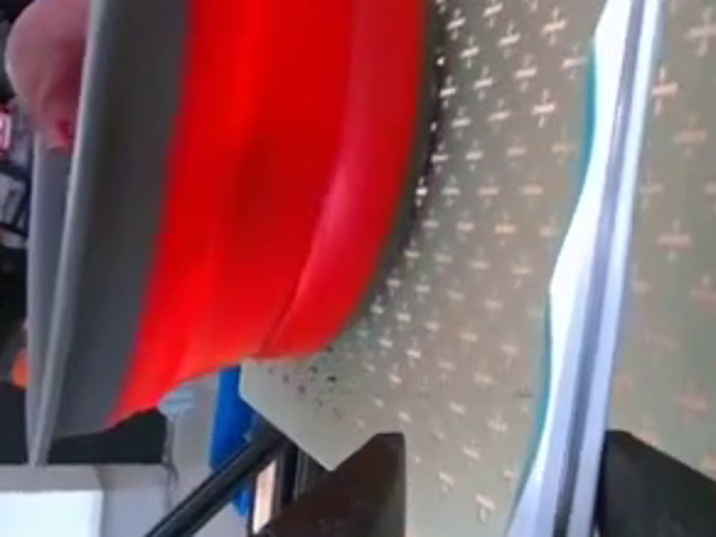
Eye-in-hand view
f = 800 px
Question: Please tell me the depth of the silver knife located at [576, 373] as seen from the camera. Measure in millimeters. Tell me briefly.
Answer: Around 109 millimeters.

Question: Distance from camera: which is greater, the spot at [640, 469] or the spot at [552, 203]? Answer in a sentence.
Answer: The spot at [552, 203] is further.

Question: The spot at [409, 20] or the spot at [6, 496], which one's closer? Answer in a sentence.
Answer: The spot at [409, 20] is closest.

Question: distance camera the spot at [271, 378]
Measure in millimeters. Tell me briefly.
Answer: Roughly 288 millimeters.

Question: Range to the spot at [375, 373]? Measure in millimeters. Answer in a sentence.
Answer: Its depth is about 213 millimeters.

